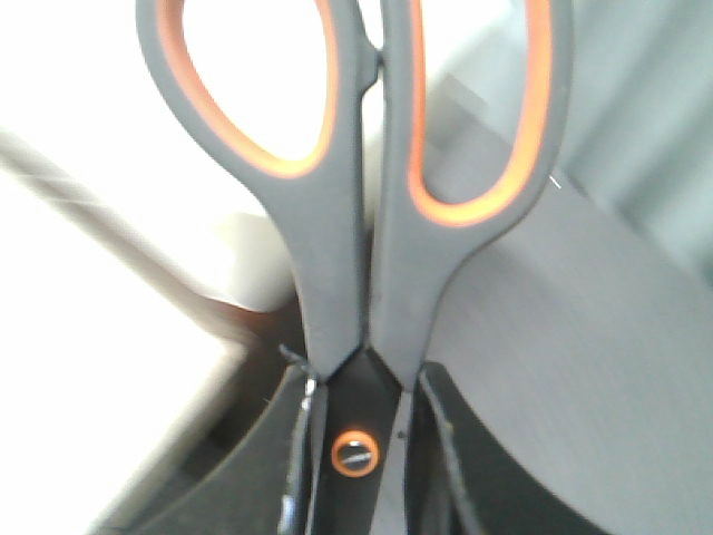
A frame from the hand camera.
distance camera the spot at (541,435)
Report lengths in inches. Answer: 19.2 in
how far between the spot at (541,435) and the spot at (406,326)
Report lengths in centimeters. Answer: 44.4 cm
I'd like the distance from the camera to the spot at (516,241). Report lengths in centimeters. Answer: 60.8 cm
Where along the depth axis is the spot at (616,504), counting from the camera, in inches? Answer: 18.5 in
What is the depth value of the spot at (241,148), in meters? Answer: 0.088 m
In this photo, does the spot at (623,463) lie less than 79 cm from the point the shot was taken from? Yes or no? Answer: yes
